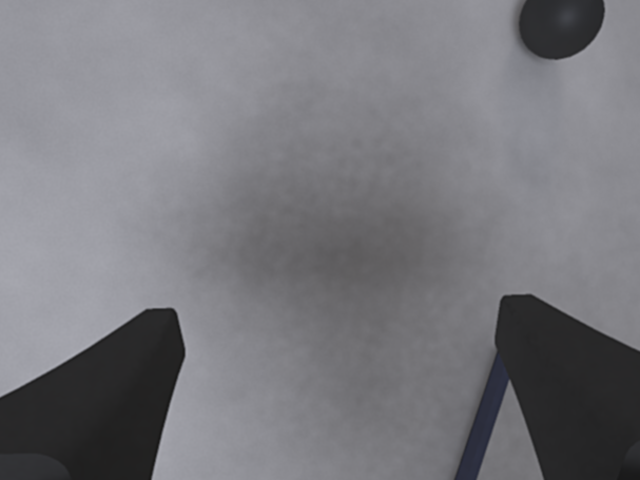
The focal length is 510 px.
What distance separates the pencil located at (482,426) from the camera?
24.7 centimeters
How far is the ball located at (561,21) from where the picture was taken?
24.4 centimeters
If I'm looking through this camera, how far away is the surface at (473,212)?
26.2 centimeters
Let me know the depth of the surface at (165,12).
22.1 centimeters
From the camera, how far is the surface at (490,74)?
27.0 centimeters
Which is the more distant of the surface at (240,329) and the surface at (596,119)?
the surface at (596,119)
